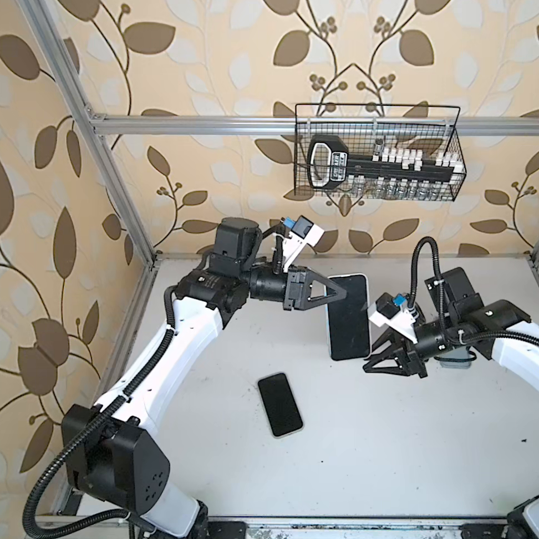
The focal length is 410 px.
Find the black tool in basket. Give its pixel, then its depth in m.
(330, 163), 0.848 m
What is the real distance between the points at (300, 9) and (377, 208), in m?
0.51
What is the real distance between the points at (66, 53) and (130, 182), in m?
0.31
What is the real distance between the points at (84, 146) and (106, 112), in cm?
9.8
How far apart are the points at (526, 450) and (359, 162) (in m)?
0.71
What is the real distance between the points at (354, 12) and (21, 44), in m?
0.63
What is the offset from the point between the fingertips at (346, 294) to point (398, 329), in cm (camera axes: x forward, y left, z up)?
-0.9, -8.4, -5.7
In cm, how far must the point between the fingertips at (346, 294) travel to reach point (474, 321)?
20.2
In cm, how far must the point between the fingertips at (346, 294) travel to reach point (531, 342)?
27.7
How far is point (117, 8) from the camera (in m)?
0.78
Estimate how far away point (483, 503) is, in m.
0.81
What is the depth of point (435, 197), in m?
0.90
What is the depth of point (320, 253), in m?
1.26
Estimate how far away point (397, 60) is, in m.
0.84
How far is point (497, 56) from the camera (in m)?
0.83
